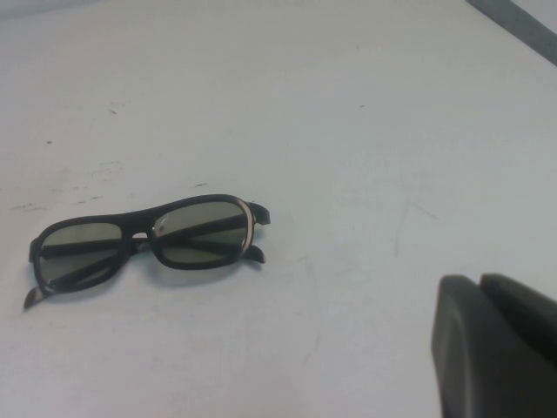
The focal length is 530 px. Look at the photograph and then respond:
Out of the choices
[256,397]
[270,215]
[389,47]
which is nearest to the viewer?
[256,397]

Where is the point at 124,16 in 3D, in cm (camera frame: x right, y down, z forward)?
(-19.8, -26.5, 69.3)

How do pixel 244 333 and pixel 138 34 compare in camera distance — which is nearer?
pixel 244 333

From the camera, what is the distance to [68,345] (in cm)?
31.5

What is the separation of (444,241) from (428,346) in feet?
0.25

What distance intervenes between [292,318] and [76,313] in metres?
0.14

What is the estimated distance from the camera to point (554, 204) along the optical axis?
33.7 cm

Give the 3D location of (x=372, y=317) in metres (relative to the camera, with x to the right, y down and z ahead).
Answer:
(0.053, 0.054, 0.295)

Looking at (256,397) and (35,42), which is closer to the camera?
(256,397)

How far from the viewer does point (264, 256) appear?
343 mm

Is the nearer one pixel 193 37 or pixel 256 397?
pixel 256 397

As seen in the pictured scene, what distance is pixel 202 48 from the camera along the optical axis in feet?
1.96

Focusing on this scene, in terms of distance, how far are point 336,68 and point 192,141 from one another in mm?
163

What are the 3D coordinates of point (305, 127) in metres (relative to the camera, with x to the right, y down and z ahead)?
(0.025, -0.078, 0.446)

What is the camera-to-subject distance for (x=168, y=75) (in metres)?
0.56

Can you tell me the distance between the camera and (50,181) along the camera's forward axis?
449 mm

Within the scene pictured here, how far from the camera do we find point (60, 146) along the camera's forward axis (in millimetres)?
488

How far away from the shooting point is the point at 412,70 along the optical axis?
48.8cm

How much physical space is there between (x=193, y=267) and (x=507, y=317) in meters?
0.25

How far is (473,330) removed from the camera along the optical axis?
0.300 feet

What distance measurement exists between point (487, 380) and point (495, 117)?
0.38 m

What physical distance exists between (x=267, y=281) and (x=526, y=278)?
0.15 m

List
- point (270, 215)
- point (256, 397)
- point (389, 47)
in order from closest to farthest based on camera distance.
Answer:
point (256, 397), point (270, 215), point (389, 47)
